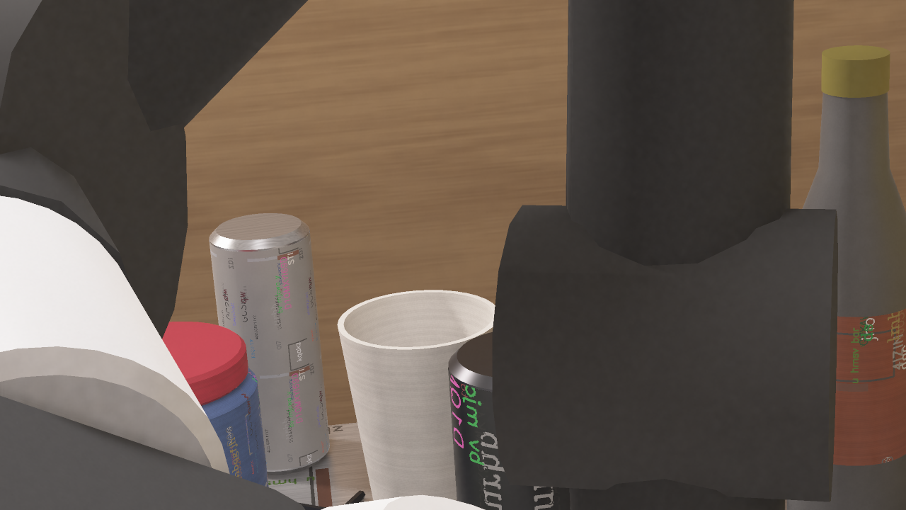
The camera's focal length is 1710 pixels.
Between the bottle at (864, 282) and the can at (275, 330), what's closest to the camera?
=> the bottle
When you look at this photo, can you tell me which of the two, the spot at pixel (232, 94) or the spot at pixel (163, 423), is positioned farther away from the camera that took it?
=> the spot at pixel (232, 94)
Compare the spot at pixel (878, 75) with the spot at pixel (497, 295): which one is closer to the camera?
=> the spot at pixel (497, 295)
Can you tell how far the spot at pixel (237, 395) is from the camera in centimetres?
=> 78.7 cm
What distance separates the spot at pixel (222, 181) from the camera in centimetres?
=> 125.0 cm
Estimate how far from the lens the spot at pixel (153, 206) is. Measure in centimetres.
=> 37.2 cm
